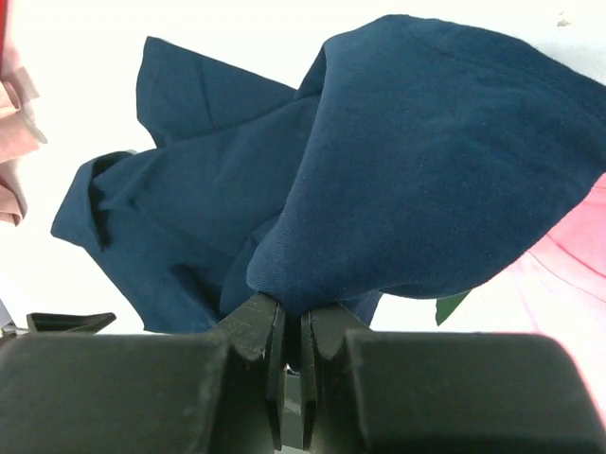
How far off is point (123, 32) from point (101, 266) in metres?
0.293

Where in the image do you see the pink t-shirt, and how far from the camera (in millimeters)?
[568, 266], 244 millimeters

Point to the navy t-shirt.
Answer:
(426,170)

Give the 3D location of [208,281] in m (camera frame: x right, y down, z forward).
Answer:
(-0.108, 0.065, 0.438)

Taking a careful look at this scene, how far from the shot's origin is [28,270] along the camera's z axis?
0.632 meters

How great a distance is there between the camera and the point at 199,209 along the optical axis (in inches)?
15.10

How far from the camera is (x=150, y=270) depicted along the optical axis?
457 millimetres

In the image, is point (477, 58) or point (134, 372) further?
point (477, 58)

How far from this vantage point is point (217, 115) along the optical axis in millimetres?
350

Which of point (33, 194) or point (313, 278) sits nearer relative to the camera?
point (313, 278)

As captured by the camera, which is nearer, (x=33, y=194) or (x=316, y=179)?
(x=316, y=179)

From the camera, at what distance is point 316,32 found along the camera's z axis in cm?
28.9

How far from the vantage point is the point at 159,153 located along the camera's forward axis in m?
0.381

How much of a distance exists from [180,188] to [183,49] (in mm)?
133

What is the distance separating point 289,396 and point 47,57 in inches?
19.49

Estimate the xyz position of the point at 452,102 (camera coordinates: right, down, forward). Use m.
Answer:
(0.076, -0.062, 0.187)

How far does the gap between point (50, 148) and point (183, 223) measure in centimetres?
23.4

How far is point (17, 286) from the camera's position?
0.673m

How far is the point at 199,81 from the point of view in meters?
0.346
